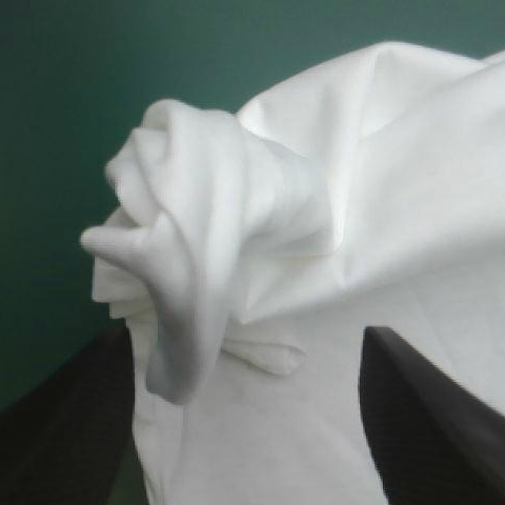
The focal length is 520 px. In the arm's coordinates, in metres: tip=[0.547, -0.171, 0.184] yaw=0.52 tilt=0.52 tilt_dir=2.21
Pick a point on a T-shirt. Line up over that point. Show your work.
T-shirt: pixel (418, 158)
Where the gripper would land: (266, 337)
Error right in the image ≈ 0.062 m
Error up in the image ≈ 0.068 m
Image right, in the arm's axes = (cos(yaw), sin(yaw)) = (cos(0.52), sin(0.52)) = (0.868, 0.497)
Image up, in the arm's axes = (-sin(yaw), cos(yaw)) = (-0.497, 0.868)
Move = error right × image right + error up × image up = 0.062 × (0.868, 0.497) + 0.068 × (-0.497, 0.868) = (0.020, 0.090) m
Goal = tip + move = (0.547, -0.171) + (0.020, 0.090) = (0.567, -0.081) m
Distance to move = √(0.020² + 0.090²) = 0.092 m
Lined up already (within 0.02 m)? 0.092 ≥ 0.02, so no
